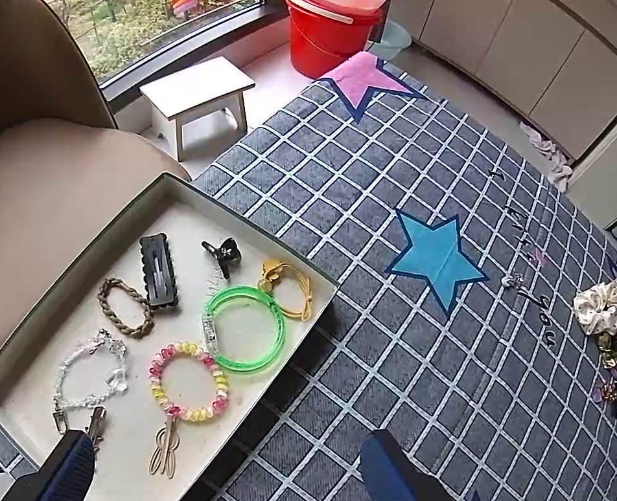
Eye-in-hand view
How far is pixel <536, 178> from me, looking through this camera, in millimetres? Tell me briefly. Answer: The camera is separated from pixel <536, 178> by 572 mm.
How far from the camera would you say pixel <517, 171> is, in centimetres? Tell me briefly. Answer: Along the camera's viewing axis, pixel <517, 171> is 56.5 cm out.
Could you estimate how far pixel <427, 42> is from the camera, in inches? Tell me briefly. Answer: The depth of pixel <427, 42> is 63.9 in.
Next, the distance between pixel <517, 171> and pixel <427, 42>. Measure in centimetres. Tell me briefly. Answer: The direct distance between pixel <517, 171> and pixel <427, 42> works out to 137.3 cm.
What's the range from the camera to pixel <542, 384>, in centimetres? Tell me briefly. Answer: The depth of pixel <542, 384> is 39.8 cm.
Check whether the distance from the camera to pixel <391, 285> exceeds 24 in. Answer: no
